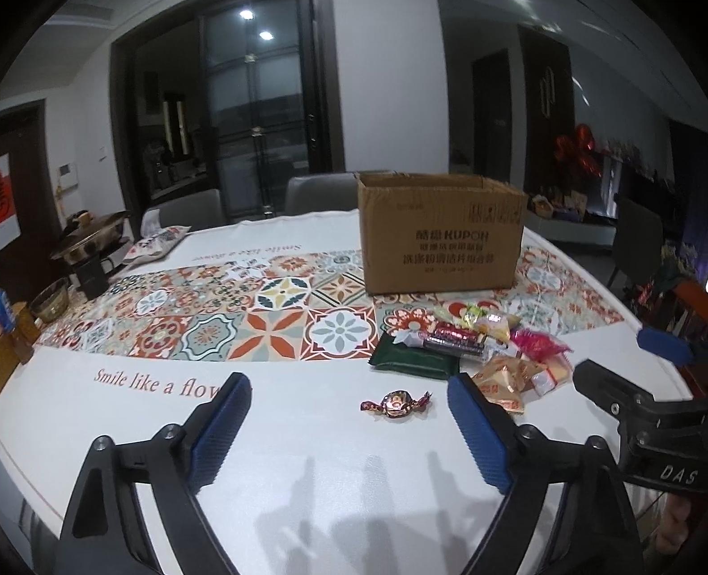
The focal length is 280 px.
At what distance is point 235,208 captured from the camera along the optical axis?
63.87 inches

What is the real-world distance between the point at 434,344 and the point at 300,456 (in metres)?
0.166

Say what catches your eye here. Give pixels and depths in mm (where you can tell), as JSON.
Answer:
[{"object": "cushion", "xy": [157, 243], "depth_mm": 590}, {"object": "white table", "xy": [307, 466], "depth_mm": 184}, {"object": "glass bowl", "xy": [50, 299]}, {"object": "dark green packet", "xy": [412, 361], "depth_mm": 262}, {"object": "open cardboard box", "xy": [441, 234], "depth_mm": 336}, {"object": "burner", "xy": [90, 276]}]

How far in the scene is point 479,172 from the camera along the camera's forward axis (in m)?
3.117

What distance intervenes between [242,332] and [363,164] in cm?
132.0

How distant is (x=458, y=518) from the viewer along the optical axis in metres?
0.136

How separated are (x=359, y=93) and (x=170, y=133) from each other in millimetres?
2947

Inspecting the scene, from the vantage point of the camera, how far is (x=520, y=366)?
0.678 ft

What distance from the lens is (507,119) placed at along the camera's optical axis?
7.087 feet

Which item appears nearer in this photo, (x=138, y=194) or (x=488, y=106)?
(x=138, y=194)

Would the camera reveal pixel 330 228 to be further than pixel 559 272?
Yes

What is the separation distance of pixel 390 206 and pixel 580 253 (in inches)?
115.56

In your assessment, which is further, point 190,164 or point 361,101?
point 190,164

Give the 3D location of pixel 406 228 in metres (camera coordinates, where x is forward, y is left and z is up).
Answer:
(0.333, -0.065, 0.074)

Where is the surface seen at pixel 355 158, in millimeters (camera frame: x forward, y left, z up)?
(1391, -8, 706)

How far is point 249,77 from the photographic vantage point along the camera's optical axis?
3.867ft

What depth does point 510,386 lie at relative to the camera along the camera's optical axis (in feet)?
0.634

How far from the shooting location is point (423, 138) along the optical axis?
133.2 cm
